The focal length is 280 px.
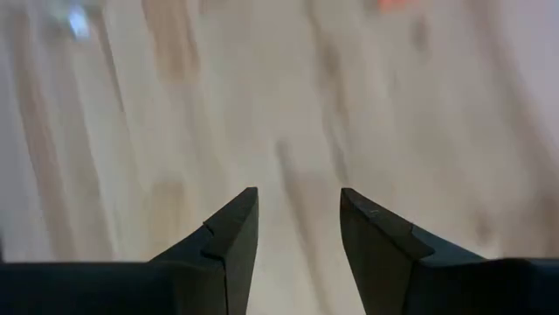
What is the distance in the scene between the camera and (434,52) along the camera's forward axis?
0.202m

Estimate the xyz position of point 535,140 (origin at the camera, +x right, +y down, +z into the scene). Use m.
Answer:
(0.172, -0.010, 0.186)

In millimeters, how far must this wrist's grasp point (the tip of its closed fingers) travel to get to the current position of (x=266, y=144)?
127

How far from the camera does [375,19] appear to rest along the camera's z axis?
21.3cm

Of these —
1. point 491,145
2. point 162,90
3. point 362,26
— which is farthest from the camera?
point 162,90

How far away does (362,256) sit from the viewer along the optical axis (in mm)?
85

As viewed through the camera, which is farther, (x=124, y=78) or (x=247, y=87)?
(x=124, y=78)

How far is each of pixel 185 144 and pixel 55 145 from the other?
0.488 ft

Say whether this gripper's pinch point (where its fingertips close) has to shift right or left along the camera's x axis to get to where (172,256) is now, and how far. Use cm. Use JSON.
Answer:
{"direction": "left", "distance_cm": 3.3}

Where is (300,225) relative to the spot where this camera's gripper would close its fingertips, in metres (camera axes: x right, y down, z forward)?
(0.008, 0.036, 0.114)

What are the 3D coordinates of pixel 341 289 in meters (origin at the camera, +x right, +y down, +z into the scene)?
(0.049, 0.101, 0.214)

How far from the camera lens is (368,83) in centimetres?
21.3

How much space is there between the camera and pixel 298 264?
22.3 centimetres

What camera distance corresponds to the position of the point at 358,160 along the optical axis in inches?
8.41

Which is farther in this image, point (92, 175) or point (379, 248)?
point (92, 175)

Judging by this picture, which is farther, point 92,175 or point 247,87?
point 92,175

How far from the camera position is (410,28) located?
20.6cm

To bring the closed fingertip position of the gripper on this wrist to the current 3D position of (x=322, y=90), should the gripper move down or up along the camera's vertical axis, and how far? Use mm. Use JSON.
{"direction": "up", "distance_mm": 69}

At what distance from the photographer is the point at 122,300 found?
35mm

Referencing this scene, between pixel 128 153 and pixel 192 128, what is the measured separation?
0.070m

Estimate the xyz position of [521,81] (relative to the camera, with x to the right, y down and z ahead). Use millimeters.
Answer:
(164, -50, 189)

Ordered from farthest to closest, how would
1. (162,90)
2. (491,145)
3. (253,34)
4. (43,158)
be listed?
(43,158) → (162,90) → (253,34) → (491,145)

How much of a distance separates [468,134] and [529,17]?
0.282 ft

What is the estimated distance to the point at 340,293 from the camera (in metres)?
0.214

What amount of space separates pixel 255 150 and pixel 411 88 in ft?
0.417

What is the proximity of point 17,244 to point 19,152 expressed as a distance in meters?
0.096

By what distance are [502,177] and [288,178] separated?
14.8 cm
